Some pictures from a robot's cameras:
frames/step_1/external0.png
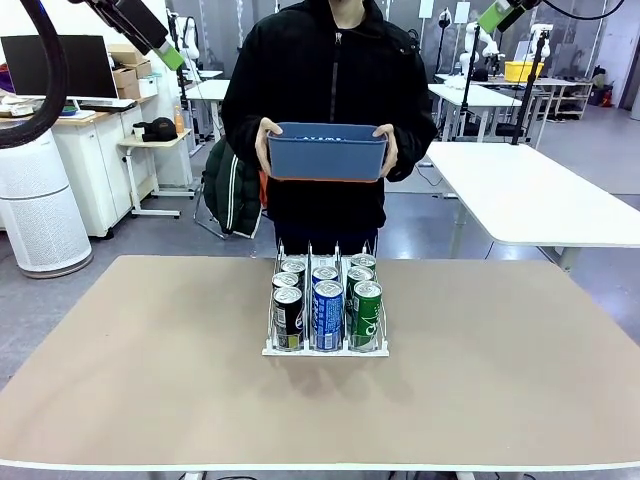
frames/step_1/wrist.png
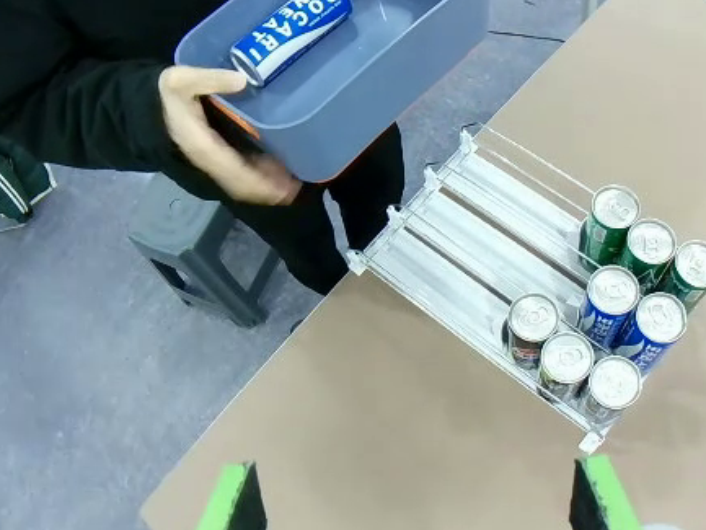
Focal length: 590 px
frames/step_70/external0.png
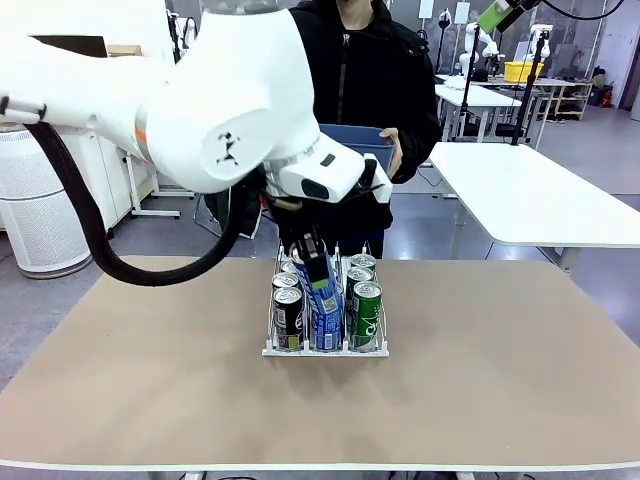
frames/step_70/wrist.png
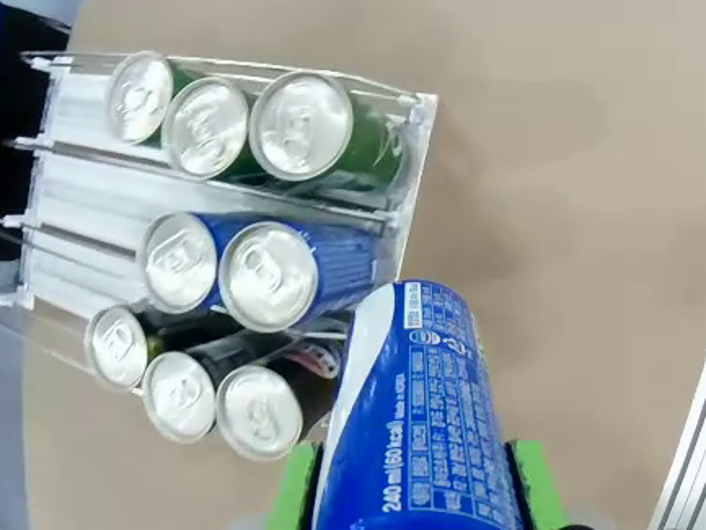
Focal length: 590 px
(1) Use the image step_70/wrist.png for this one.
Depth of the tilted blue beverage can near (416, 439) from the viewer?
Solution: Roughly 12.0 cm.
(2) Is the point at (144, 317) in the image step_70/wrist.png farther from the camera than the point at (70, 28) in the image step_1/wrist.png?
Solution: No.
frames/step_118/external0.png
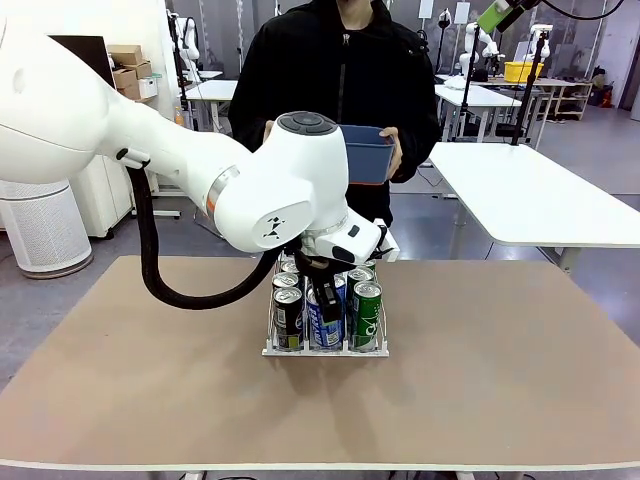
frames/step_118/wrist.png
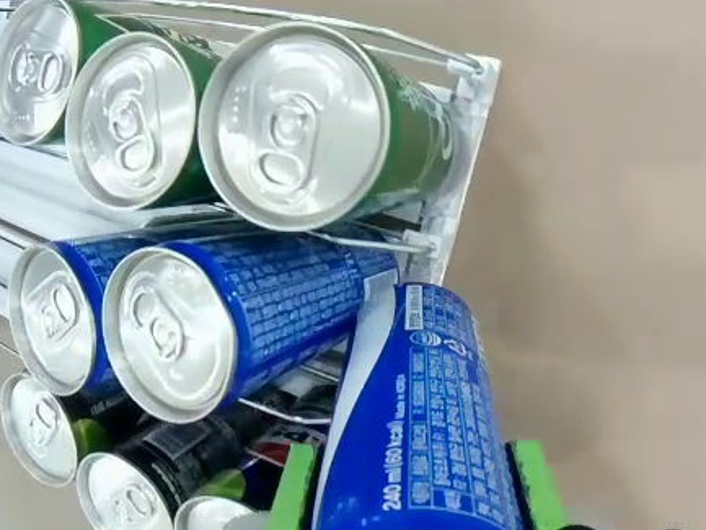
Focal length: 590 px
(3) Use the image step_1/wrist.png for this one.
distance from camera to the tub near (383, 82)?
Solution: Roughly 49.6 cm.
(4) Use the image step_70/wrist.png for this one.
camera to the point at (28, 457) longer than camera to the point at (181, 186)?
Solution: Yes.
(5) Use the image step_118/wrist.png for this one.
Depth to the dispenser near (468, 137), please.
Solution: Roughly 25.9 cm.
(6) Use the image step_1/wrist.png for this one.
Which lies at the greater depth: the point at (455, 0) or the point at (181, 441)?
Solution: The point at (181, 441).
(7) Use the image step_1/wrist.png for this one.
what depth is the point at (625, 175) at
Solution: Roughly 72.1 cm.
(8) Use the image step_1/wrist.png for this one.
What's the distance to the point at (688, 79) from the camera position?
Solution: Roughly 75.9 cm.
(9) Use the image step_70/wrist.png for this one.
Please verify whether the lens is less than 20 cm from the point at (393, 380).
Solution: Yes.
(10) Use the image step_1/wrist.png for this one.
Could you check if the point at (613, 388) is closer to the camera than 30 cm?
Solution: No.
